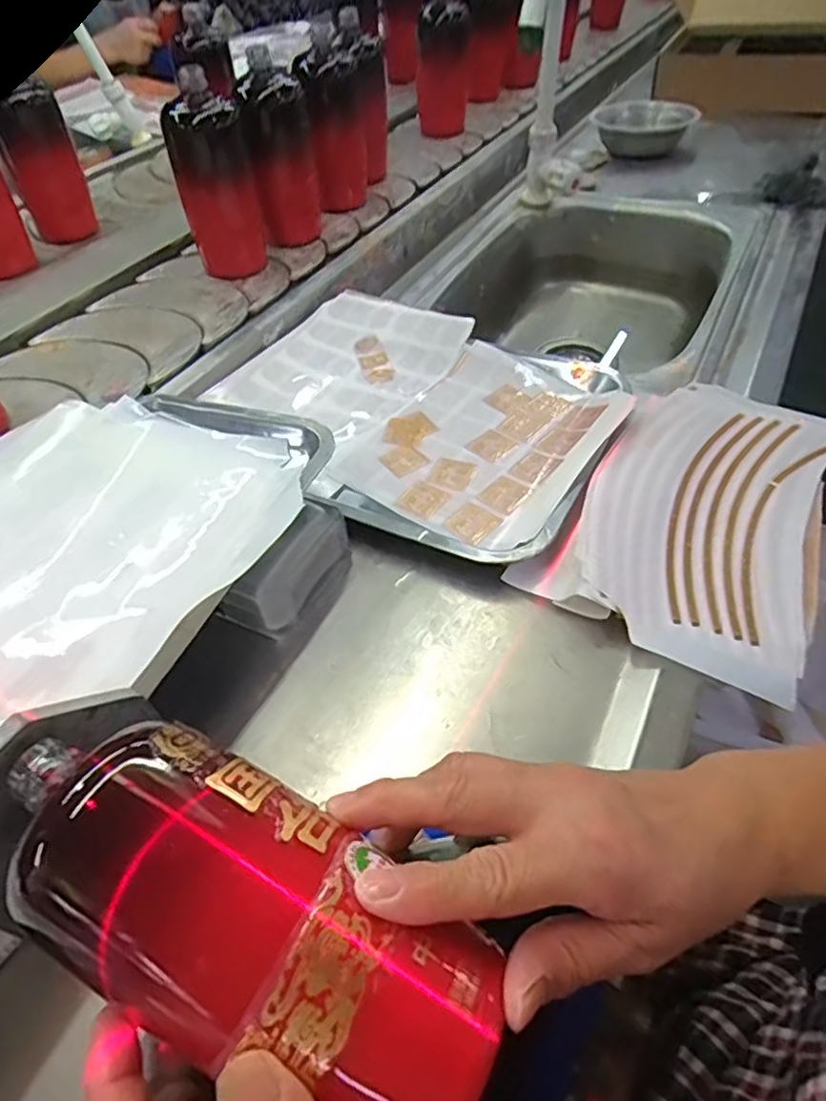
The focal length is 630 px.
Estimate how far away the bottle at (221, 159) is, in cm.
68.7
